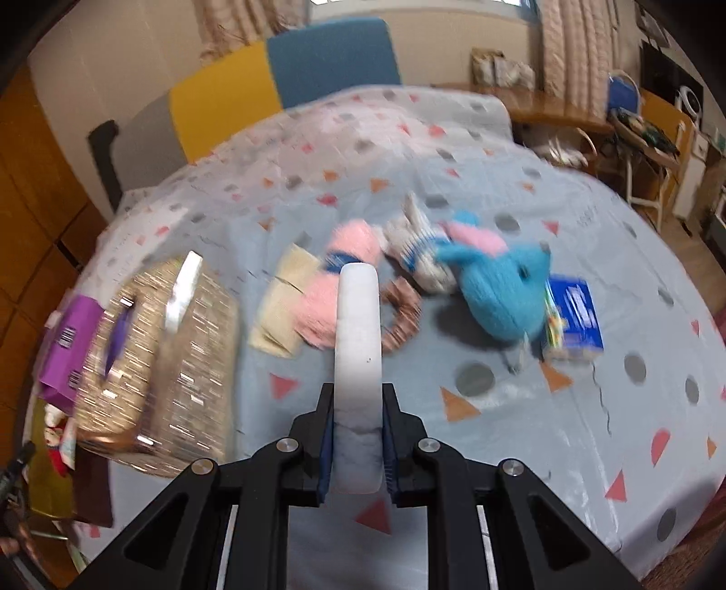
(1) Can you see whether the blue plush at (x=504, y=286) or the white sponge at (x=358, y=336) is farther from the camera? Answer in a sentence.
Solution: Depth comparison of the blue plush at (x=504, y=286) and the white sponge at (x=358, y=336): the farther is the blue plush.
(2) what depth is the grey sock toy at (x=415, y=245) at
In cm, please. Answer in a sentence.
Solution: Measured from the camera, the grey sock toy at (x=415, y=245) is 22.7 cm away.
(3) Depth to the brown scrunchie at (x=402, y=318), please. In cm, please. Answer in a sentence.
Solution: The camera sees the brown scrunchie at (x=402, y=318) at a depth of 22.0 cm.
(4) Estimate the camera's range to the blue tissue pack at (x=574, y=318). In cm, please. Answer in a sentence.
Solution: The blue tissue pack at (x=574, y=318) has a depth from the camera of 16.8 cm.
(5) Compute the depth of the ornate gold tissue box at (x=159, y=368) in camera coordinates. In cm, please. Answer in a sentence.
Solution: In this image, the depth of the ornate gold tissue box at (x=159, y=368) is roughly 13.7 cm.
